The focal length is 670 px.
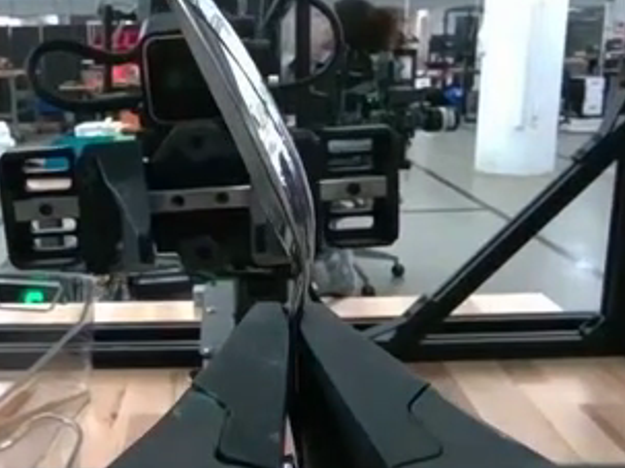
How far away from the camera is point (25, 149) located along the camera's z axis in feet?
0.948

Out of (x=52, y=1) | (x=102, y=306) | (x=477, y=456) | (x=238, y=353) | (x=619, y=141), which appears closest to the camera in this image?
(x=477, y=456)

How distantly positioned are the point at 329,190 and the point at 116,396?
1.235 feet

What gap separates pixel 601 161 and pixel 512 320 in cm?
18.9

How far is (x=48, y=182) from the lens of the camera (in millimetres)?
294

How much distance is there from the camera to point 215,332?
68.2cm

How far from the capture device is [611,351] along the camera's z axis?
711 millimetres

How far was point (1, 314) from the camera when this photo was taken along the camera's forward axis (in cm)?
72.6

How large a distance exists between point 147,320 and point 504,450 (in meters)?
0.701

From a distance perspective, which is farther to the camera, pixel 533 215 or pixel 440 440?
pixel 533 215

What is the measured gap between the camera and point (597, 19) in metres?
5.213

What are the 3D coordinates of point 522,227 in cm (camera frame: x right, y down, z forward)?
(20.0, -0.6, 67.4)

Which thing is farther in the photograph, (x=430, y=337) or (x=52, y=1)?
(x=52, y=1)

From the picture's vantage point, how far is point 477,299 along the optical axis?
2.669ft

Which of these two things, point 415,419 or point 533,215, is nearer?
point 415,419

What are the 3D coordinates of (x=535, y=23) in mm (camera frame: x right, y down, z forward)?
(1475, -1415, 4655)

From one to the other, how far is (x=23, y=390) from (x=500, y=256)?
0.456 meters

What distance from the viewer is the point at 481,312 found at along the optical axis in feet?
2.522

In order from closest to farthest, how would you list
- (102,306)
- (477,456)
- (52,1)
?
(477,456) < (102,306) < (52,1)

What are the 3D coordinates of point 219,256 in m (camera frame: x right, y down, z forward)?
(-0.045, 0.011, 0.318)

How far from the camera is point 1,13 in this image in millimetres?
4644

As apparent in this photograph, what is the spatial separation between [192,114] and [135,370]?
0.404 m

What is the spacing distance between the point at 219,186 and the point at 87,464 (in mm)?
302
